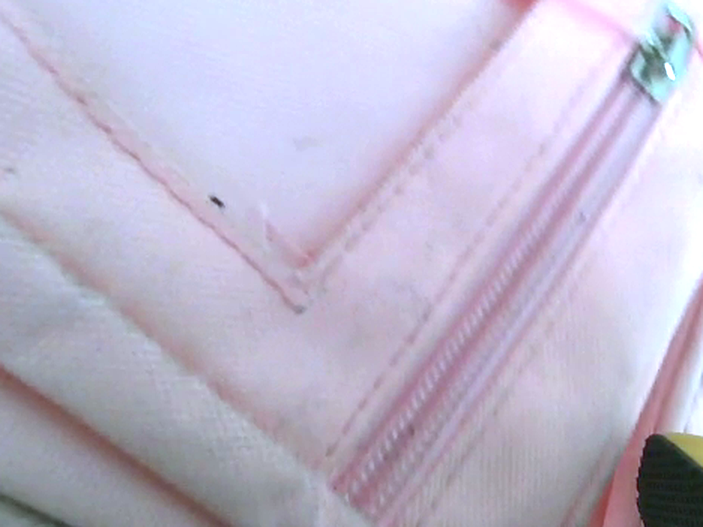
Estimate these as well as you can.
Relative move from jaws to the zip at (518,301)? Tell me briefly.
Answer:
1.7cm right, 2.5cm up and 1.1cm forward from the fingertips.
